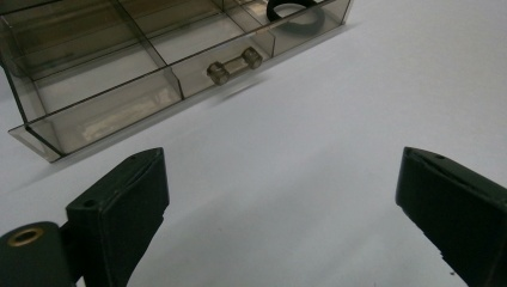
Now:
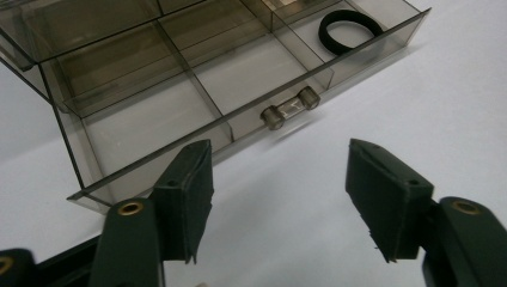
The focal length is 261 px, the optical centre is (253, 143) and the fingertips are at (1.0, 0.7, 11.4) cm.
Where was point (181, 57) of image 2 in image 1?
[136, 27]
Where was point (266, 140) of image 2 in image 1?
[215, 97]
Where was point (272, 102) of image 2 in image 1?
[216, 58]
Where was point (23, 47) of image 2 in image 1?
out of view
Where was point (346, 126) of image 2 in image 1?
[289, 85]
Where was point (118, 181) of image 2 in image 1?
[61, 117]
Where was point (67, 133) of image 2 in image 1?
[18, 91]
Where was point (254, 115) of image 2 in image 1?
[202, 73]
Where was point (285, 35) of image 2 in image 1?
[237, 14]
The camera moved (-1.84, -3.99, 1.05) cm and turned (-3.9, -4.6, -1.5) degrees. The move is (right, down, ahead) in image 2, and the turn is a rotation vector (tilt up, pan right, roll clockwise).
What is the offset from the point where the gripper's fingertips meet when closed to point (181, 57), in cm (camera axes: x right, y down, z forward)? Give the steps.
Match in image 1: (136, 27)
Lens distortion: small
With the camera's turn undone = (136, 27) rotated by (3.9, 4.6, 1.5) degrees = (160, 6)
Parallax in y = 6 - 57 = -51 px
Pixels from centre = 6 - 143 = -137 px
Depth = (focal length * move down - pixels from centre * move ahead) / parallax = (261 * (-3.99) - (-137) * 1.05) / (-51) = (-1041.39 - (-143.85)) / (-51) = -897.54 / (-51) = 17.6 cm
Right of the camera = (x - centre x) * depth / focal length = (181 - 253) * 17.6 / 261 = -4.9 cm
Down from the camera = (y - centre y) * depth / focal length = (57 - 143) * 17.6 / 261 = -5.8 cm
Offset = (right, down, depth) - fingertips = (-4.9, -5.8, 17.6) - (1.0, 0.7, 11.4) = (-5.9, -6.5, 6.2) cm
Between the fingers? no
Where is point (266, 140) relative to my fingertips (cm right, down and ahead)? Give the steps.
Match in image 1: (215, 97)
Lens distortion: small
With the camera's turn undone = (215, 97) rotated by (3.9, 4.6, 1.5) degrees = (237, 78)
Parallax in y = 78 - 140 = -62 px
Pixels from centre = 78 - 143 = -65 px
Depth = (focal length * move down - pixels from centre * move ahead) / parallax = (261 * (-3.99) - (-65) * 1.05) / (-62) = (-1041.39 - (-68.25)) / (-62) = -973.14 / (-62) = 15.7 cm
Right of the camera = (x - centre x) * depth / focal length = (266 - 253) * 15.7 / 261 = 0.8 cm
Down from the camera = (y - centre y) * depth / focal length = (140 - 143) * 15.7 / 261 = -0.2 cm
Offset = (right, down, depth) - fingertips = (0.8, -0.2, 15.7) - (1.0, 0.7, 11.4) = (-0.2, -0.9, 4.3) cm
Between the fingers? no
